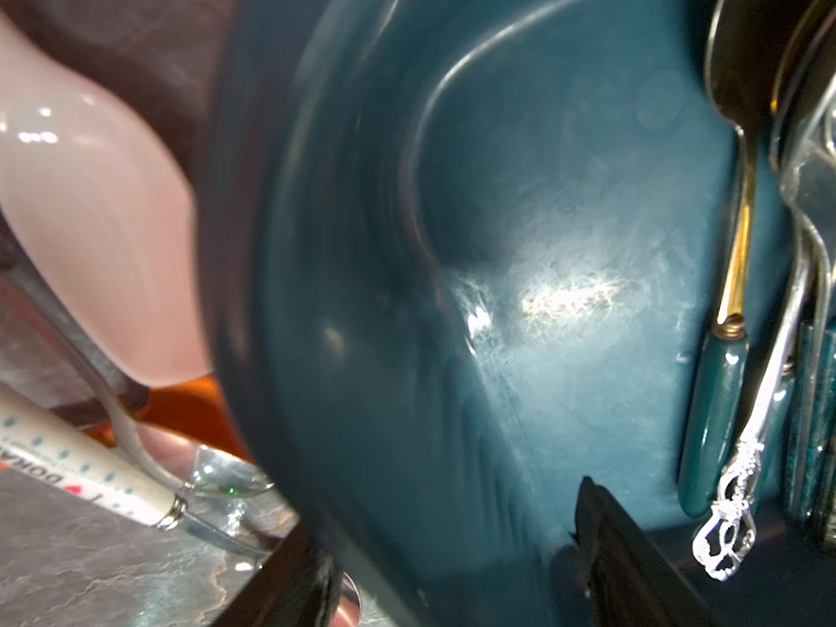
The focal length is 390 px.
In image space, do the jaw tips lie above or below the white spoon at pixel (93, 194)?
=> below
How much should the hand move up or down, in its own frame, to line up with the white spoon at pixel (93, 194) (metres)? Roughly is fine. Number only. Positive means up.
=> 0.07
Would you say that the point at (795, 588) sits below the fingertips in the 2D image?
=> yes
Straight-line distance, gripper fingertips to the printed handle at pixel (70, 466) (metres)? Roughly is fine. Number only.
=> 0.10
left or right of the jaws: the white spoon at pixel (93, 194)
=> left
